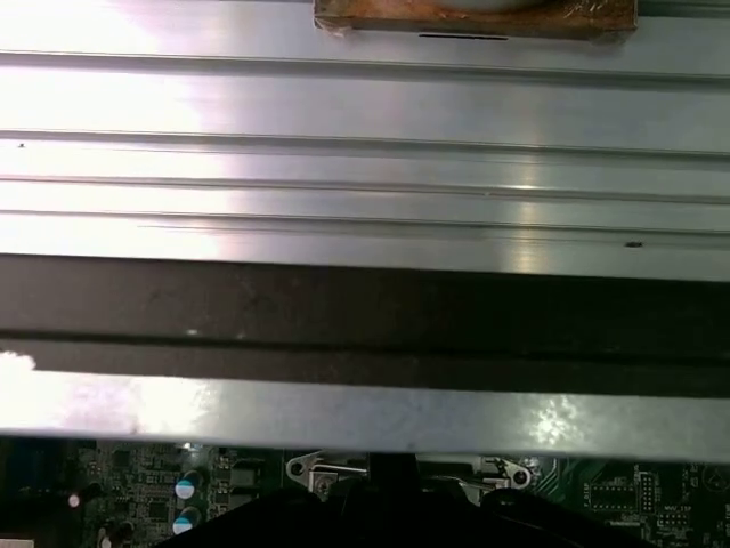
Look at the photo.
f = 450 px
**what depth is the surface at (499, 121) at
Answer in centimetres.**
22.7cm

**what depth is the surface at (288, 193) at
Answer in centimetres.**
22.9cm

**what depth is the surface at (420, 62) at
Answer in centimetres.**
22.5cm

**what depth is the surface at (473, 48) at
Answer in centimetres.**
22.5cm

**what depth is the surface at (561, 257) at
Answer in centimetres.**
22.9cm

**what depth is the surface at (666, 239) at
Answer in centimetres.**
23.1cm

